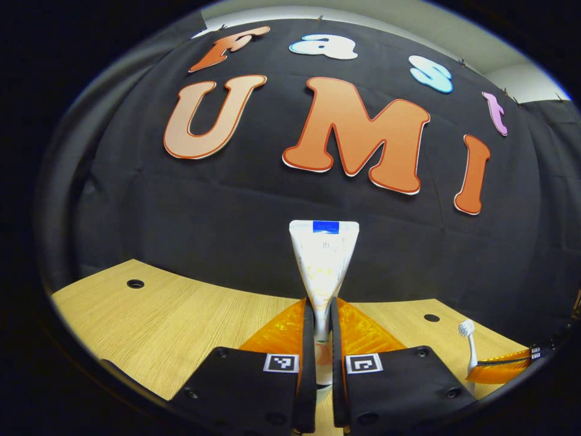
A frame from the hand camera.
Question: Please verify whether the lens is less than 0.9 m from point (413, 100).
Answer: Yes.

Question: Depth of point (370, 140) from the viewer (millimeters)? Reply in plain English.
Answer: The distance from the camera to point (370, 140) is 449 mm.

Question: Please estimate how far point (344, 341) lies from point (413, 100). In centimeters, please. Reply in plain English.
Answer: Taking depth into account, point (344, 341) and point (413, 100) are 72.2 cm apart.

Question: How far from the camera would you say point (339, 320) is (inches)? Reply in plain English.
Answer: The depth of point (339, 320) is 4.0 in.

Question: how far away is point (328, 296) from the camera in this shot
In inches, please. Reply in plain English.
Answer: The camera is separated from point (328, 296) by 4.7 in.

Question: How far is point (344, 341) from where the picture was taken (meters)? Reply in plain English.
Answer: Looking through the camera, point (344, 341) is about 0.078 m away.

